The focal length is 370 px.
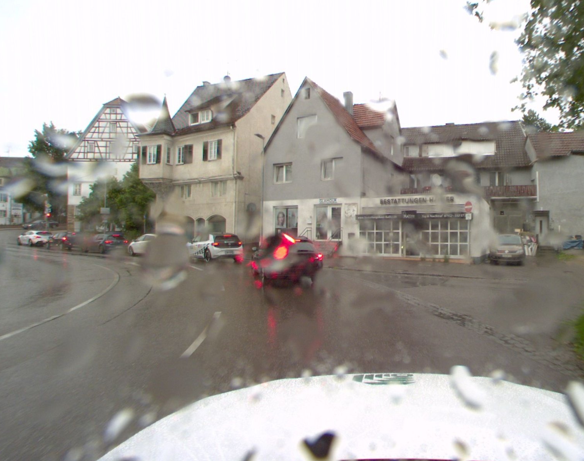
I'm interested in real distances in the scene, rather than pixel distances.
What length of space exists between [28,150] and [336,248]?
7535cm

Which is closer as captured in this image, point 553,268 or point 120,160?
point 553,268

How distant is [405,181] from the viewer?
99.6ft

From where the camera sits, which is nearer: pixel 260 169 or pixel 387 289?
pixel 387 289

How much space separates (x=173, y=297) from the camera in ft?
33.9

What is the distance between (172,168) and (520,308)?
30.4m

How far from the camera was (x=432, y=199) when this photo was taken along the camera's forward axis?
19.7 m

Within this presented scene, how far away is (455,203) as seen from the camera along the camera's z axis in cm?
1898

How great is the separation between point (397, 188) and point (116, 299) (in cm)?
2317

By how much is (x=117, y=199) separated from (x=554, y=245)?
41496mm

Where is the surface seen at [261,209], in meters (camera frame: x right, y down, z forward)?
(-1.82, -1.42, 27.19)

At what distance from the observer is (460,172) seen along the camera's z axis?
28297mm

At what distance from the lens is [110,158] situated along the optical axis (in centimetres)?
5946

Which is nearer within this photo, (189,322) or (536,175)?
(189,322)

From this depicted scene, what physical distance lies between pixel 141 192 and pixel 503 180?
120 feet

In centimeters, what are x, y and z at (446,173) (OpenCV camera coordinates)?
(1272, -466, 2884)

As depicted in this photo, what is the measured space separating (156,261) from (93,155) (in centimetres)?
4090

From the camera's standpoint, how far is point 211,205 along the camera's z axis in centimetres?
3061

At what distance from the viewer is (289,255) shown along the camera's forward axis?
10969 mm

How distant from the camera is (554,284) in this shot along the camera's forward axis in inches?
437

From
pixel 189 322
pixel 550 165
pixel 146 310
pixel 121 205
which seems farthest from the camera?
pixel 121 205

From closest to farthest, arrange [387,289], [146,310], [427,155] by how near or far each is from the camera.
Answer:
[146,310] < [387,289] < [427,155]

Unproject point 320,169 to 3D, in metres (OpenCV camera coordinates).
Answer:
(2.00, -3.89, 24.39)
